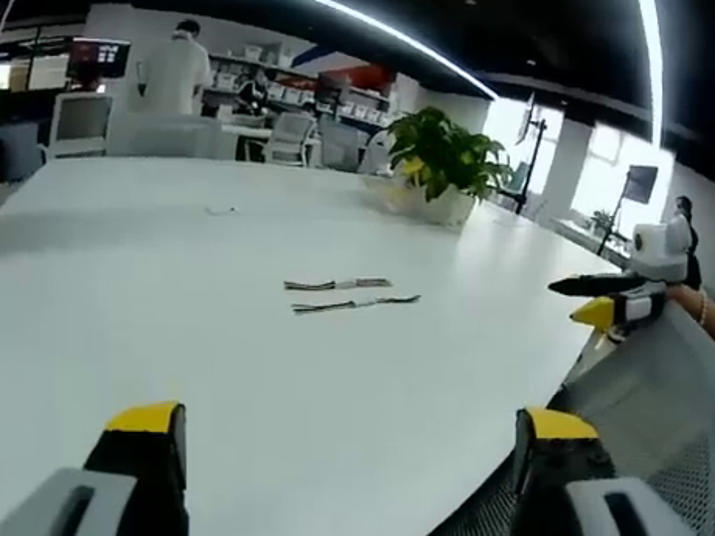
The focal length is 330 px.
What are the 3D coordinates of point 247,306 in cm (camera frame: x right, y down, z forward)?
(-11.7, 4.2, 33.7)

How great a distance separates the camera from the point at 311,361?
0.939 feet

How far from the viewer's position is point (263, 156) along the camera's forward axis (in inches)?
112.28

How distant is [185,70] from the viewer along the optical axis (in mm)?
1830

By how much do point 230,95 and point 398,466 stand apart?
5.638 meters

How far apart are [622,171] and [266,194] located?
5627 millimetres

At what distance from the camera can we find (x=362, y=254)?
566 millimetres

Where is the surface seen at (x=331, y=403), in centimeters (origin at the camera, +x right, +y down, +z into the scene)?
(-2.0, 10.8, 24.6)

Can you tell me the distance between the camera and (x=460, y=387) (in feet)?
0.982

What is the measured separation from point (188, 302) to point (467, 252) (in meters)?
0.617

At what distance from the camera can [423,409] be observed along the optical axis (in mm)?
262

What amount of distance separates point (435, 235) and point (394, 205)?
0.167m

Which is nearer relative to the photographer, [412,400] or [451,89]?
[412,400]

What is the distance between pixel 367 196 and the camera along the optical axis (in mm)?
1050

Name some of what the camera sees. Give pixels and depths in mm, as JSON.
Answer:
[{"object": "white table", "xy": [173, 323], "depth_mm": 273}]

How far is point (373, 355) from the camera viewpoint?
0.319m

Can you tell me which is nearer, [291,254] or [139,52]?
[291,254]

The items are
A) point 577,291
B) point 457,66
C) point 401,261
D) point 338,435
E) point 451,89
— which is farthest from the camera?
point 451,89
